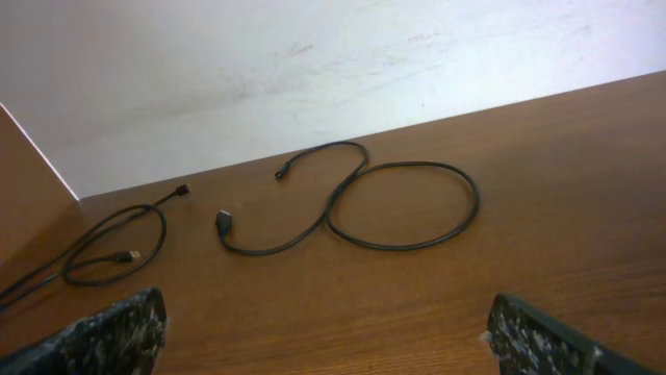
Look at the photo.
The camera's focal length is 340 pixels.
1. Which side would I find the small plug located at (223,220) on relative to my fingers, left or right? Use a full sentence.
In this image, the small plug located at (223,220) sits on the gripper's left.
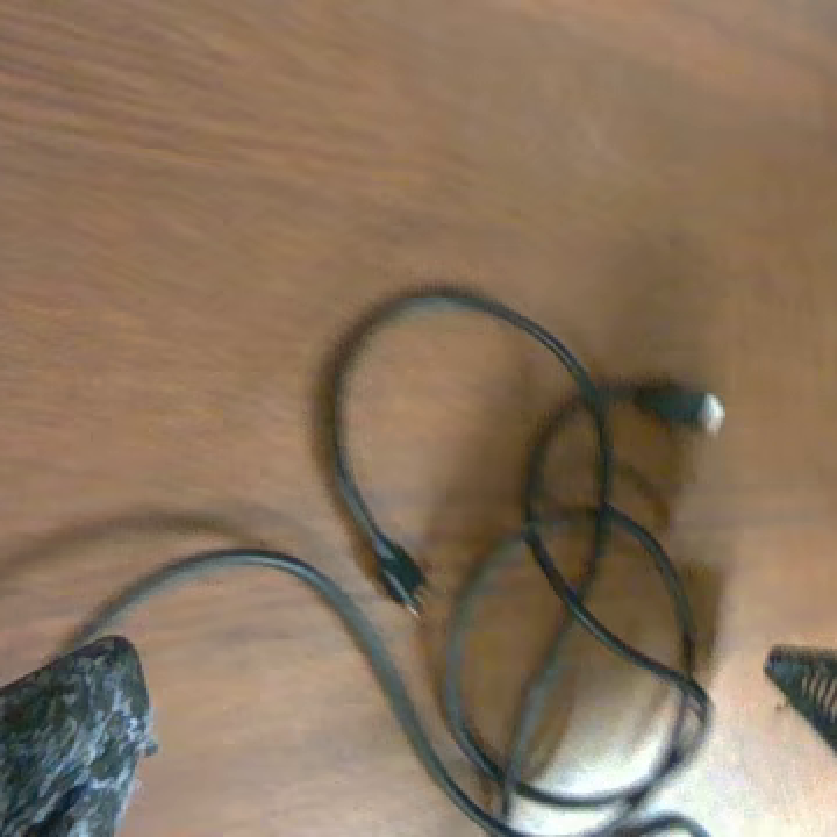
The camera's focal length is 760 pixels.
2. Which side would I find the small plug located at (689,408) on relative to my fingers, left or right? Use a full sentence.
In this image, the small plug located at (689,408) sits on the gripper's right.
